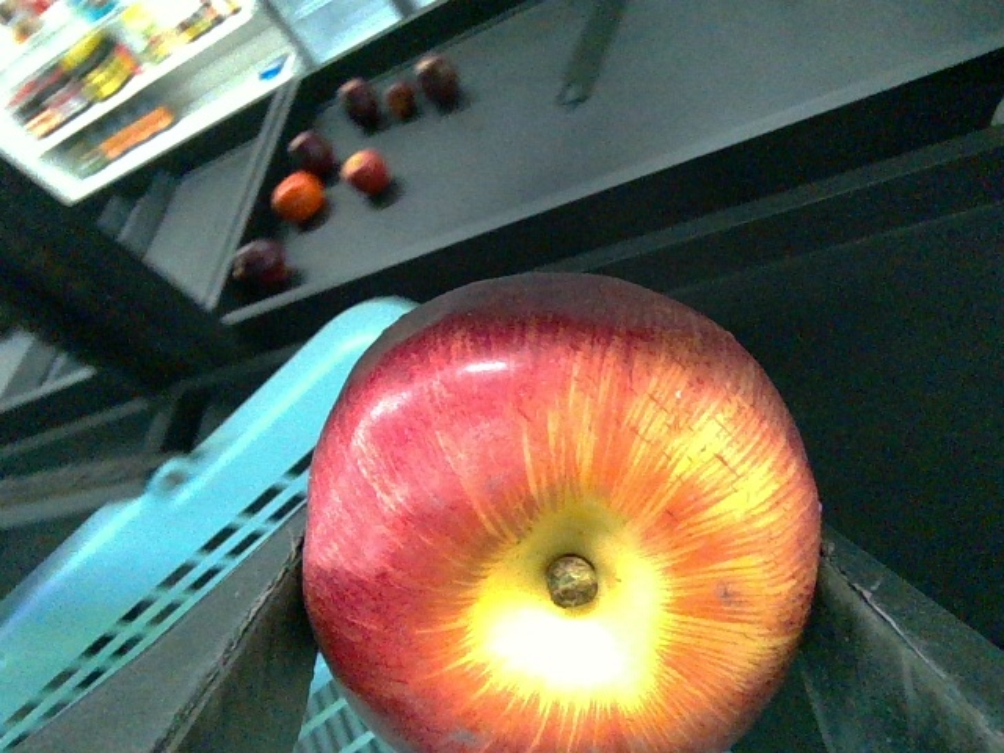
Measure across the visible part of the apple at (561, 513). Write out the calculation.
Real size ≈ 6.2 cm
Endpoints: (308, 513), (821, 513)
Size in the image = 821 - 308 = 513 px
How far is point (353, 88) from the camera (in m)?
1.194
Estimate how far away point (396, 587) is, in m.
0.069
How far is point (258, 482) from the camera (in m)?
0.269
